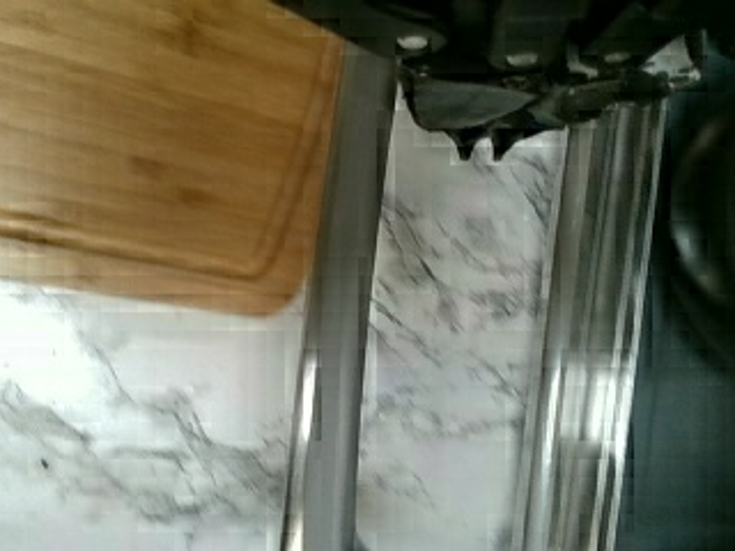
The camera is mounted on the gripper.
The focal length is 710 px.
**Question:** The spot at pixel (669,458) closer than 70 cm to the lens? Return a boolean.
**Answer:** True

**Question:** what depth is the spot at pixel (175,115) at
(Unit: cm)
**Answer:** 27.4 cm

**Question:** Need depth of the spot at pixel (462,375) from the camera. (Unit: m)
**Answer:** 0.341 m

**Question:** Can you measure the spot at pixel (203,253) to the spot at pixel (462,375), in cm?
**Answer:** 13.9 cm

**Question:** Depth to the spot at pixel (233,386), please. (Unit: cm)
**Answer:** 30.1 cm

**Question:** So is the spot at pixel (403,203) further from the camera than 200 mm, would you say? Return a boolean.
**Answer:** True

